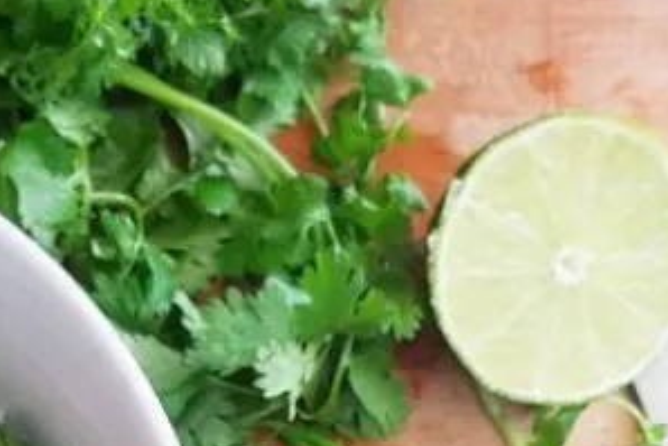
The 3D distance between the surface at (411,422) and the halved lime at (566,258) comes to 4.2cm.
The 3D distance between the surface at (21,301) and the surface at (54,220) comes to 4.2cm.
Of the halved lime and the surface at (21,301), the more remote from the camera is the halved lime.
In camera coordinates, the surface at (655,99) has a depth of 51.8cm.
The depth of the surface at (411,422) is 50.5cm.
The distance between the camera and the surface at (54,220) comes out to 46.8cm.
